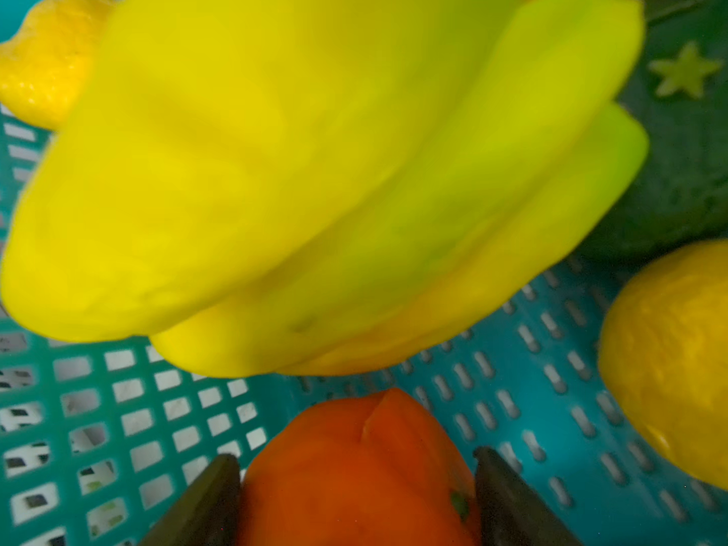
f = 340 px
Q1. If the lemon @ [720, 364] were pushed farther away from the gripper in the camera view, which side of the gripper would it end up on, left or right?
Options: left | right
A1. right

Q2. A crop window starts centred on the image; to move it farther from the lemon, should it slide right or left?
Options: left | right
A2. left

